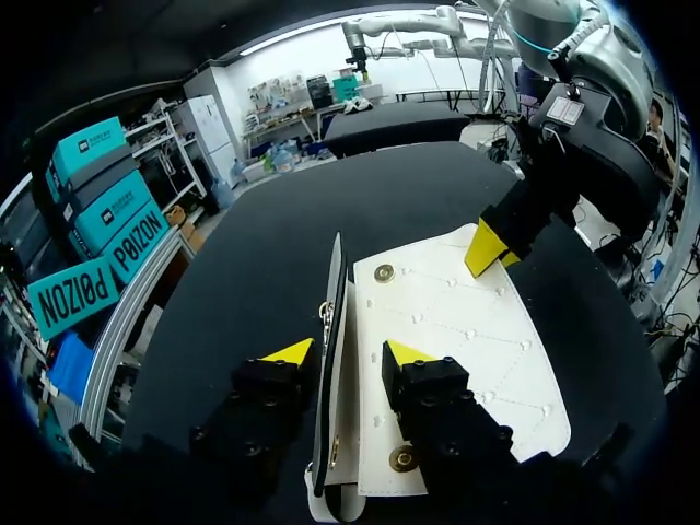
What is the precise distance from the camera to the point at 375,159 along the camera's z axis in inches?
23.32

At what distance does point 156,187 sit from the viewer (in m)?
2.37

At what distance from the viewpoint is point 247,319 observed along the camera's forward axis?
0.882 ft

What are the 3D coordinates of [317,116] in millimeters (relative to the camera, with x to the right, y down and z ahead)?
(-613, -2786, 3832)

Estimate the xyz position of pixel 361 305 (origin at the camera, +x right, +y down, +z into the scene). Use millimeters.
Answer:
(10, 36, 185)

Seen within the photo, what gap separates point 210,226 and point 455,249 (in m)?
3.52

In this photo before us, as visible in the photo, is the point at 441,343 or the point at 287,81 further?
the point at 287,81

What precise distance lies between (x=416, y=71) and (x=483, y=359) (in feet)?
16.12

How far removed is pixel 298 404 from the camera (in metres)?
0.07

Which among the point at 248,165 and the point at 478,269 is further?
the point at 248,165

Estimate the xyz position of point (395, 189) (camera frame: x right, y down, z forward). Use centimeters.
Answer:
(8.8, -13.6, 42.6)

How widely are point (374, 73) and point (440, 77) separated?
4.247 feet

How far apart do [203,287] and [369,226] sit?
0.30m

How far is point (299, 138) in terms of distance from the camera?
409.4cm

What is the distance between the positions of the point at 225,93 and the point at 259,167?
2031mm

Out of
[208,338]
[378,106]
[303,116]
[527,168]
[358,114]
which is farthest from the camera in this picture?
[303,116]

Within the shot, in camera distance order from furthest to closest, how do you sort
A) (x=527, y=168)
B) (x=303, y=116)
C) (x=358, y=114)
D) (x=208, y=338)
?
(x=303, y=116)
(x=358, y=114)
(x=208, y=338)
(x=527, y=168)

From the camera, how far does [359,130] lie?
0.94 m

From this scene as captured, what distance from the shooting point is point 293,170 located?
3665mm

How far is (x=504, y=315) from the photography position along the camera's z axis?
0.14 meters

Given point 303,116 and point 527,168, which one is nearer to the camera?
point 527,168

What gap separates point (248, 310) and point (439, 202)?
33.4cm

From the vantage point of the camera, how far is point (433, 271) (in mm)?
186
